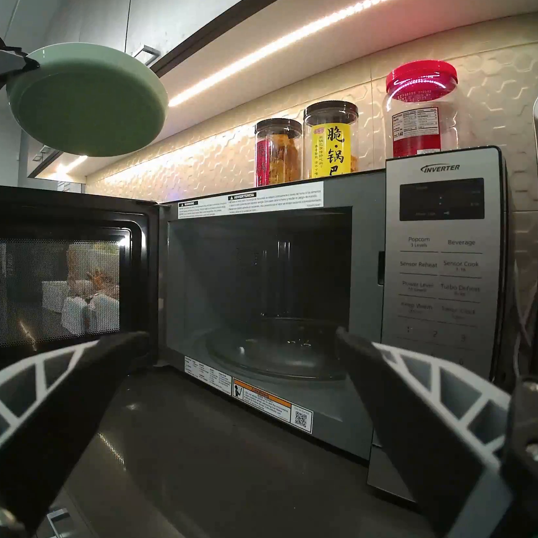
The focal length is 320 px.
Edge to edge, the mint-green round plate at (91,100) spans 7 in.
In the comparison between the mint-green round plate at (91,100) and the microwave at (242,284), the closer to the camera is the mint-green round plate.
